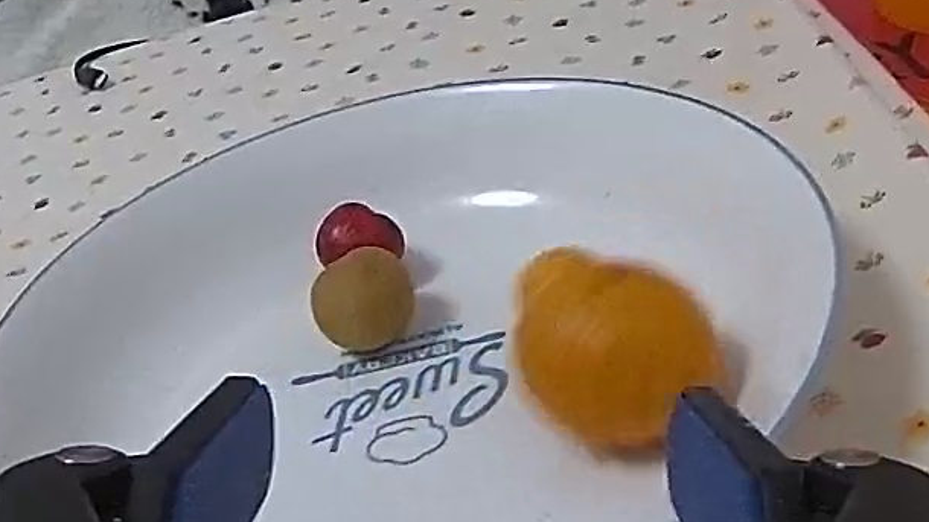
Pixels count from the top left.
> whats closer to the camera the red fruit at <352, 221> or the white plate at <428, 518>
The white plate is closest.
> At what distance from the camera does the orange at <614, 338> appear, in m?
I'd estimate 0.218 m.
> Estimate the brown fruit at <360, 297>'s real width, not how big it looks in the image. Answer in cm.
Probably around 2.6 cm.
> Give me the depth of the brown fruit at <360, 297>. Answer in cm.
Looks like 28.1 cm.
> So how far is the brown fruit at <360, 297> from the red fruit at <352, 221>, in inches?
~1.3 in
